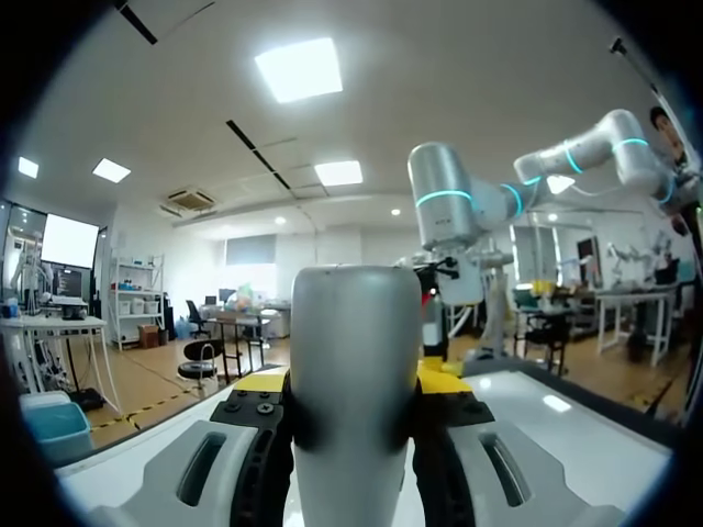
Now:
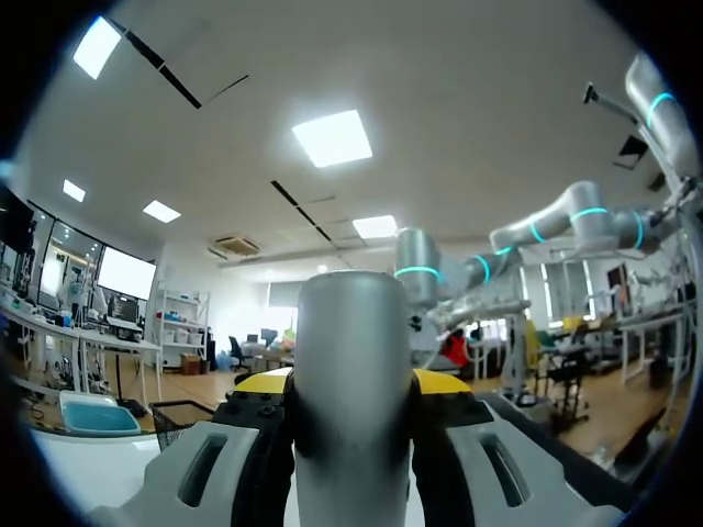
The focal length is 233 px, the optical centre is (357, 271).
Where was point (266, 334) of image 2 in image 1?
[224, 294]
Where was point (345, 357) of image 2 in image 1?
moved
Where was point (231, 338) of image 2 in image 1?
[188, 302]
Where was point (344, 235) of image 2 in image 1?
[304, 183]
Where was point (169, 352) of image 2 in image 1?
[127, 326]
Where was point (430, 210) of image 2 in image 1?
[400, 157]
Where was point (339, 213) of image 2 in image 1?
[301, 157]
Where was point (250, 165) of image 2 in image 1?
[205, 104]
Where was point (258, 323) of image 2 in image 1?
[216, 283]
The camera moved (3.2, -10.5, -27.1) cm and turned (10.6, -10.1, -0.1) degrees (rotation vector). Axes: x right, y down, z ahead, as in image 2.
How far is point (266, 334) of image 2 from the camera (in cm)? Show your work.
Match in image 1: (224, 294)
Lens distortion: too large to triangulate
Depth by eye ~ 559.6 cm
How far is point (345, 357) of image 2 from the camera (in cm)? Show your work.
Match in image 1: it moved, so can't triangulate
Depth by eye ~ 7.8 cm
